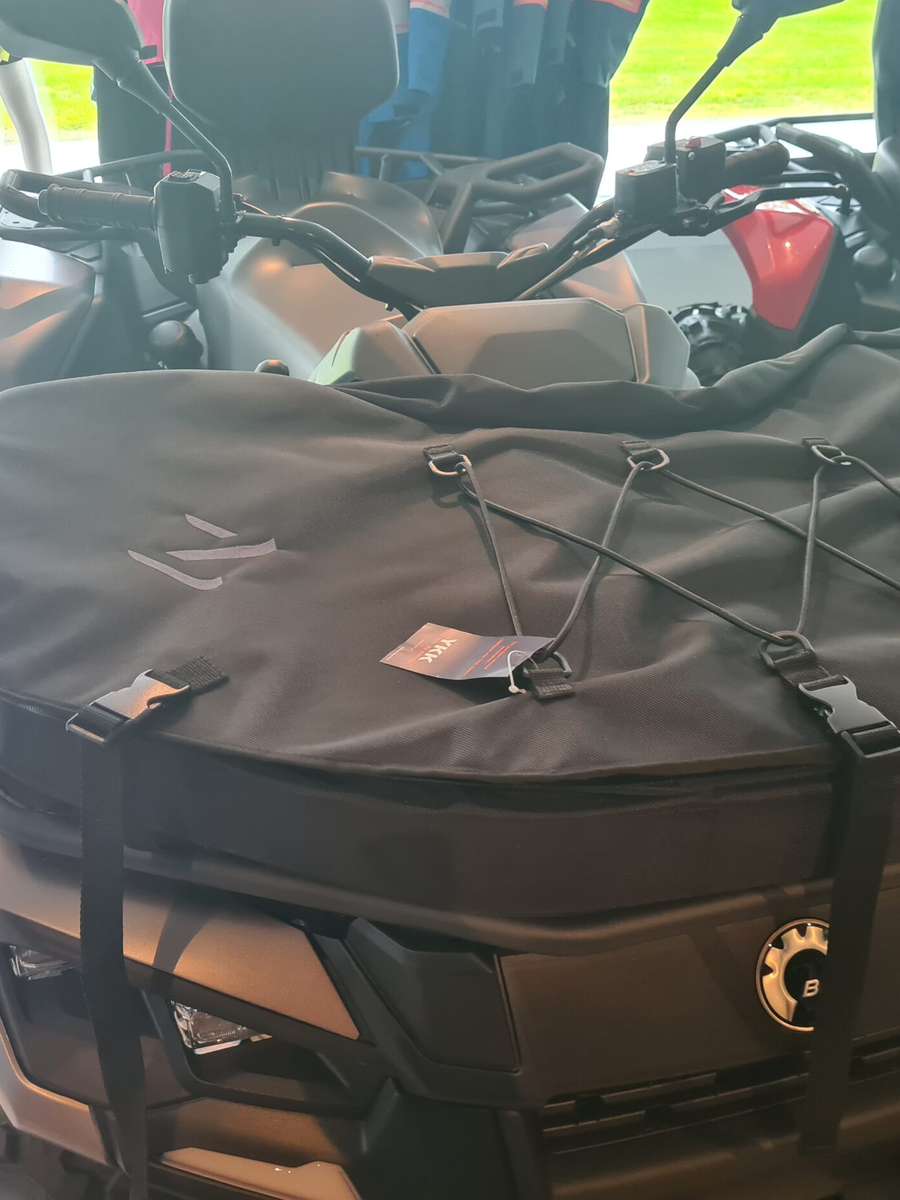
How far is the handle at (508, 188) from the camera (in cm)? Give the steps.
Opposite edges: (435, 218), (604, 162)
Physical size ≈ 28.1 cm
Apparent size = √((604 - 435)² + (218 - 162)²) = 178 px
Focal length ≈ 1230 px
Distance = focal length × physical size / apparent size = 1230 × 28.1 / 178 = 194.2 cm
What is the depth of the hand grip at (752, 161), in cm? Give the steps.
Opposite edges: (723, 175), (789, 156)
Physical size ≈ 7.8 cm
Apparent size = √((789 - 723)² + (175 - 156)²) = 69 px
Distance = focal length × physical size / apparent size = 1230 × 7.8 / 69 = 139.0 cm
